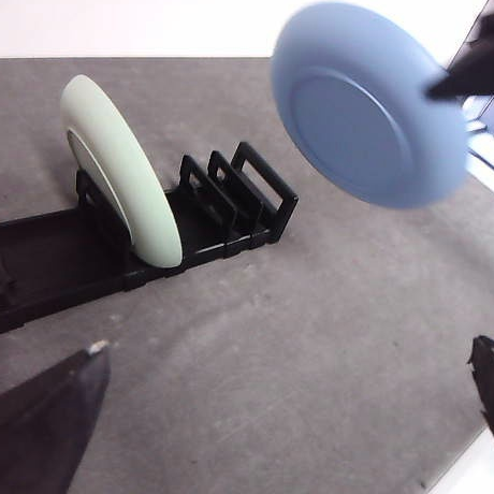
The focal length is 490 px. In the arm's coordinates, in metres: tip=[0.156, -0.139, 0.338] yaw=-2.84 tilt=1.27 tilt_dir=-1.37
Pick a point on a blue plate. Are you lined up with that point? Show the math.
Blue plate: pixel (351, 75)
Spot straight below the gripper: below the picture
Error right in the picture ~ 0.052 m
Error up in the picture ~ 0.280 m
Picture right, in the arm's axes = (cos(yaw), sin(yaw)) = (cos(-2.84), sin(-2.84)) = (-0.955, -0.297)
Picture up, in the arm's axes = (-sin(yaw), cos(yaw)) = (0.297, -0.955)
Move = error right * picture right + error up * picture up = 0.052 * (-0.955, -0.297) + 0.280 * (0.297, -0.955) = (0.034, -0.283) m
Goal = tip + move = (0.156, -0.139) + (0.034, -0.283) = (0.190, -0.422) m
Length of the move = sqrt(0.034**2 + (-0.283)**2) = 0.285 m
Lined up (within 0.02 m)? 0.285 >= 0.02, so no
